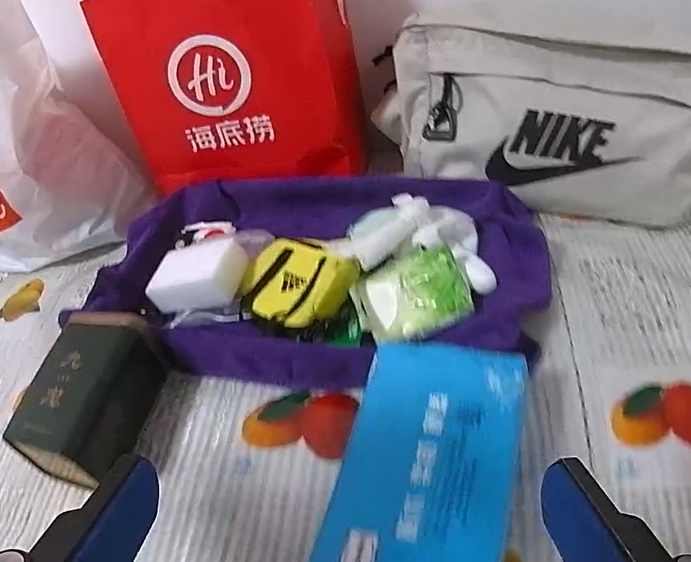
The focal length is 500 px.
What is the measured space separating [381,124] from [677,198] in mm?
296

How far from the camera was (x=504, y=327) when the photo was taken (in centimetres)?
30.1

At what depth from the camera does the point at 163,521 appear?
279mm

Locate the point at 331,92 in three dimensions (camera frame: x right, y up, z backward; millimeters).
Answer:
(-13, 171, -428)

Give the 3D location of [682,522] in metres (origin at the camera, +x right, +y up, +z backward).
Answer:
(0.197, -0.136, -0.215)

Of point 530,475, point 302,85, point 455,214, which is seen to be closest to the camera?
point 530,475

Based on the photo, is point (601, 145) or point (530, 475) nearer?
point (530, 475)

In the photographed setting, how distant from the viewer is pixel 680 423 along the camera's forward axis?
0.261 m

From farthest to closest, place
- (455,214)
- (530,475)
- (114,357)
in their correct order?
(455,214) → (114,357) → (530,475)

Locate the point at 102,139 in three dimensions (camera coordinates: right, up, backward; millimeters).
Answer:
(-268, 161, -489)

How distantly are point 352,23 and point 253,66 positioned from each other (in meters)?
0.155

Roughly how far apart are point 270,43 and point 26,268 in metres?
0.394

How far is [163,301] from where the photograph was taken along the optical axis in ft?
1.305

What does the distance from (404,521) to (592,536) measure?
0.139m

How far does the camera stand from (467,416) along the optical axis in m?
0.237

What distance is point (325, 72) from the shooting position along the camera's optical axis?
1.363 ft

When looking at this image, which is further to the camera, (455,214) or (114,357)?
(455,214)

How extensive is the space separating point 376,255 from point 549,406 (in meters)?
0.155

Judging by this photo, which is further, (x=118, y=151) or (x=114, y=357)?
(x=118, y=151)

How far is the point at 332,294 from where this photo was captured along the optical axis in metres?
0.341

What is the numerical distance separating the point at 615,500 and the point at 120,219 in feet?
1.741

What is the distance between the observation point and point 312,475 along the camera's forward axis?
0.291 meters

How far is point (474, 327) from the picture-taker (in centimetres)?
31.1
